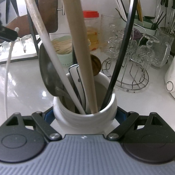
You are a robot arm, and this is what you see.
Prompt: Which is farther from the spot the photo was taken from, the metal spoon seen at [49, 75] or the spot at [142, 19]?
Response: the spot at [142, 19]

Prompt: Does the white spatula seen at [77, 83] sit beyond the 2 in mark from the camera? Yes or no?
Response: yes

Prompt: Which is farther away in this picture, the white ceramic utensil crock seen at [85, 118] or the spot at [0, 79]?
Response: the spot at [0, 79]

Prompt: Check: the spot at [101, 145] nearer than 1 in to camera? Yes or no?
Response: no

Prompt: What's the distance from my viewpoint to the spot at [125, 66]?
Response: 13.3 in

